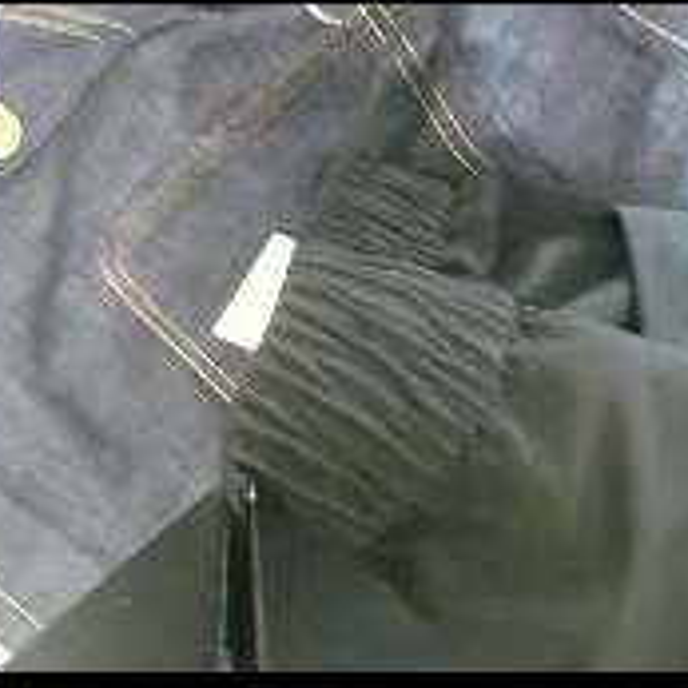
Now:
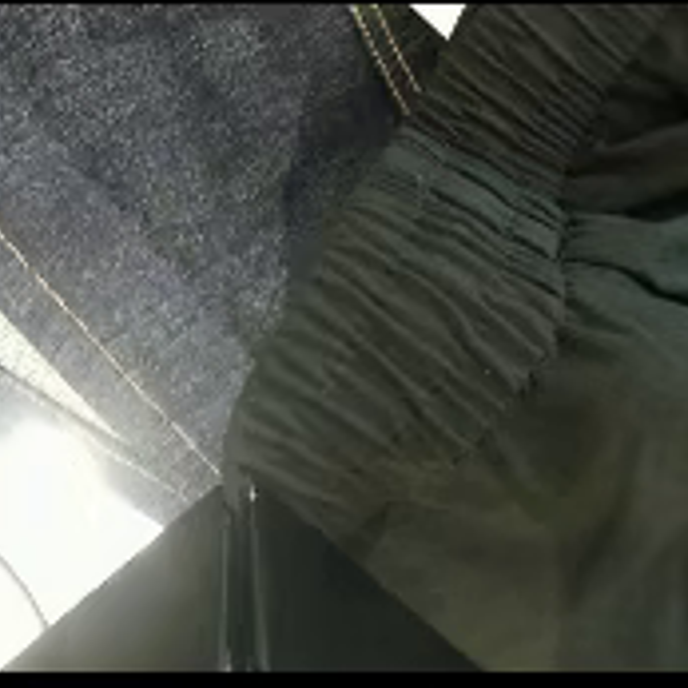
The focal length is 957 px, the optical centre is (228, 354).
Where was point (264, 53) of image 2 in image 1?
[134, 402]
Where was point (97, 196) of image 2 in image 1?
[30, 519]
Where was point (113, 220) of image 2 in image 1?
[45, 535]
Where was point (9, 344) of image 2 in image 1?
out of view
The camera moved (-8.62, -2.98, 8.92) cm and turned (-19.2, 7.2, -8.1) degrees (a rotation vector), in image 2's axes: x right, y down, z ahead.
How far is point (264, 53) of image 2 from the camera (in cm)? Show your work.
Same point in image 1: (134, 402)
Lens distortion: small
With the camera's turn undone = (134, 402) rotated by (19.2, -7.2, 8.1) degrees = (20, 48)
Disparity in x = 20 - 264 = -244 px
Pixels from centre = 20 - 228 = -208 px
Depth = (focal length * move right - pixels from centre * move ahead) / disparity = (957 * (-8.62) - (-208) * 8.92) / (-244) = (-8249.34 - (-1855.36)) / (-244) = -6393.98 / (-244) = 26.2 cm
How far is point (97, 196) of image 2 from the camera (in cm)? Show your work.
Same point in image 1: (30, 519)
Lens distortion: small
With the camera's turn undone = (30, 519) rotated by (19.2, -7.2, 8.1) degrees = (-100, 156)
Disparity in x = -100 - 97 = -197 px
Pixels from centre = -100 - 228 = -328 px
Depth = (focal length * move right - pixels from centre * move ahead) / disparity = (957 * (-8.62) - (-328) * 8.92) / (-197) = (-8249.34 - (-2925.76)) / (-197) = -5323.58 / (-197) = 27.0 cm
